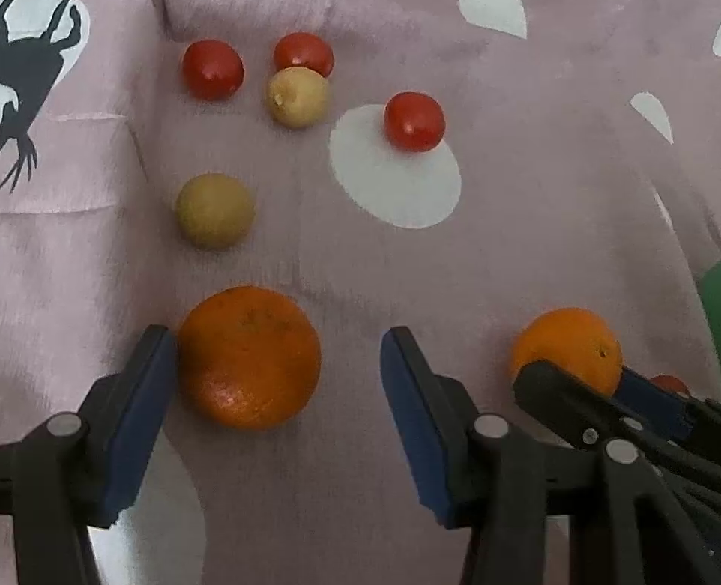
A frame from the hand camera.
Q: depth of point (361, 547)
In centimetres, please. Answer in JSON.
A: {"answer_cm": 13.8}
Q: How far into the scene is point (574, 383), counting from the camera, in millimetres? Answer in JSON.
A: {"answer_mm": 137}
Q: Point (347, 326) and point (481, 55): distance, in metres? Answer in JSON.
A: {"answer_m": 0.183}
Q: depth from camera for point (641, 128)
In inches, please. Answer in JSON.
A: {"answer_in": 12.7}
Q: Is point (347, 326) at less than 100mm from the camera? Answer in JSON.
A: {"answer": false}
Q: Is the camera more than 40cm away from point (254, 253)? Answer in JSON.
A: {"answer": false}
